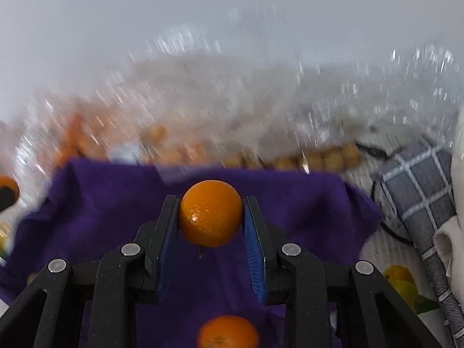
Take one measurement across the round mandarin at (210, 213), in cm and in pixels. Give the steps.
True size ≈ 3.2 cm
Edges: (206, 247), (215, 180)
Apparent size = sqrt((215 - 206)^2 + (247 - 180)^2) = 68 px
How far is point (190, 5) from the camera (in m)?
0.245
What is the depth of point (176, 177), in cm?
23.9
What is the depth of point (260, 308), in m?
0.153
